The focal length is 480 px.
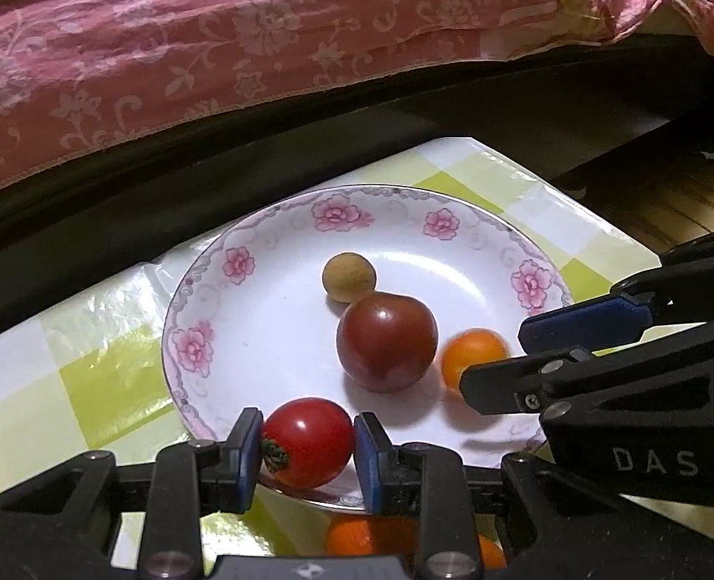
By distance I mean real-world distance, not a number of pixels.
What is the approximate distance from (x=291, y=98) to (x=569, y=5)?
328 millimetres

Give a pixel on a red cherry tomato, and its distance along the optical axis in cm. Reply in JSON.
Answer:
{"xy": [309, 441], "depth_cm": 14.1}

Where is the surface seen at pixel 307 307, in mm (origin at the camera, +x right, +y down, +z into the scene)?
(-25, 9, 241)

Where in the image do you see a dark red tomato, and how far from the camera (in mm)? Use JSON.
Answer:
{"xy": [386, 342], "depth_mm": 187}

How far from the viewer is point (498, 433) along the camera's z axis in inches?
7.15

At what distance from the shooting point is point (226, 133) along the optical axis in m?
0.278

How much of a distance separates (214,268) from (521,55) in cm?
34.5

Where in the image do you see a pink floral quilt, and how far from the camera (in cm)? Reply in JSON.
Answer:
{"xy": [177, 31], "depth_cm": 22.8}

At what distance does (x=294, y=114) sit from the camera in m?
0.298

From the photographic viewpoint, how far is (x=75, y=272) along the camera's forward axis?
0.812ft

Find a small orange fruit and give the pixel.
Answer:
(473, 356)

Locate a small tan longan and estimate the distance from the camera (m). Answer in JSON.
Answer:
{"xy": [349, 277], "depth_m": 0.232}

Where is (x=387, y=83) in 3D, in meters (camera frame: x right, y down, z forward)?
(0.025, -0.151, 0.329)

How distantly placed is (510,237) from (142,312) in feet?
0.653

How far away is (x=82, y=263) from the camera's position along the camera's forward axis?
24.8 centimetres

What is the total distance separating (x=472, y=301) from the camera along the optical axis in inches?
9.51

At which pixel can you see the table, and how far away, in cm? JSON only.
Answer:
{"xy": [3, 405], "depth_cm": 19.4}

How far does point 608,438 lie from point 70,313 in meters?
0.262

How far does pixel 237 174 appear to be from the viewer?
285mm

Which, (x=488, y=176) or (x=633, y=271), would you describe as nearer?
(x=633, y=271)

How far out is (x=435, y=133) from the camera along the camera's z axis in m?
0.368

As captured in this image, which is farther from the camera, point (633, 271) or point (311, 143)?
point (311, 143)

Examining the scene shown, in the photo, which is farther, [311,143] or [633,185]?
[633,185]
